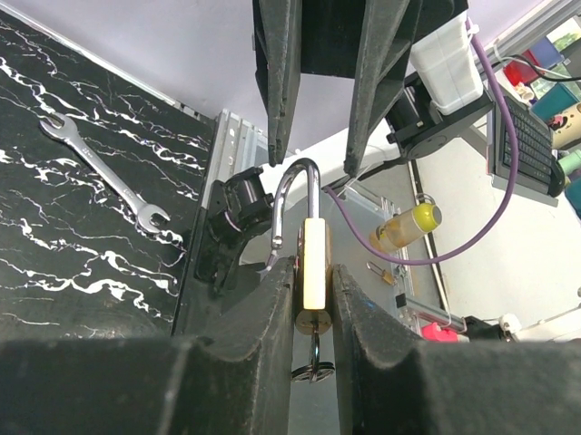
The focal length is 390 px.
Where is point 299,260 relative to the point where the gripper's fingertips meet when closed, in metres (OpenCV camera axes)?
(-0.005, -0.005, -0.018)

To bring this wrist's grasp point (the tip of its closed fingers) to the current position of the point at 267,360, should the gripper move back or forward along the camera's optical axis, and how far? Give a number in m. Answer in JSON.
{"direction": "back", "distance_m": 0.085}

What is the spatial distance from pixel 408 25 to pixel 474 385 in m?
0.182

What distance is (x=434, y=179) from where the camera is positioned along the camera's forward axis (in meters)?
3.095

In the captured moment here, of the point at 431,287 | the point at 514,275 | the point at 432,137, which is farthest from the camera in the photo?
the point at 431,287

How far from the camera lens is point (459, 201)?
9.131 feet

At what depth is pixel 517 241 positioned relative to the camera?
90.18 inches

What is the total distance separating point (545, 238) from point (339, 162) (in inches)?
85.60

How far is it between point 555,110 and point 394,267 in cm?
247.8

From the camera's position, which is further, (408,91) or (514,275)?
(514,275)

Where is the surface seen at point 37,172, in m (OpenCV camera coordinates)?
(-0.328, -0.058, 0.532)

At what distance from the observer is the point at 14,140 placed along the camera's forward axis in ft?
1.751

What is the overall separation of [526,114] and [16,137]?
0.885 metres

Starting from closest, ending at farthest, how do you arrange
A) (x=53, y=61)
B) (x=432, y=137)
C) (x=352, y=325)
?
1. (x=352, y=325)
2. (x=432, y=137)
3. (x=53, y=61)

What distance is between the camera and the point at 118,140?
634mm

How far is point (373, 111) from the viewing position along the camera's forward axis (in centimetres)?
18.1

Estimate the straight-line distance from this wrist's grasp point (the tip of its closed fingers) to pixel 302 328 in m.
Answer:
0.031

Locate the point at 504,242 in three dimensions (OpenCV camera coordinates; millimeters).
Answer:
(1344, 157, 2361)

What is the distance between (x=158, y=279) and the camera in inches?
22.23

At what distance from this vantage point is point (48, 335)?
0.451 metres

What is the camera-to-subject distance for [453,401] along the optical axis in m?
0.029

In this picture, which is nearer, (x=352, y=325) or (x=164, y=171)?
(x=352, y=325)

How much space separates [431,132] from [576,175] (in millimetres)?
2367

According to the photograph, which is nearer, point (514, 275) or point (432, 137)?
point (432, 137)

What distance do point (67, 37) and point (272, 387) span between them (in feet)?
2.575

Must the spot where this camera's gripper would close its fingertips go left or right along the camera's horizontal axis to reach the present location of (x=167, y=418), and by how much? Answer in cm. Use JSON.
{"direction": "left", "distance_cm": 1.9}

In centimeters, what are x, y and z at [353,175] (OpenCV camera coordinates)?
(2.6, -1.7, 15.7)
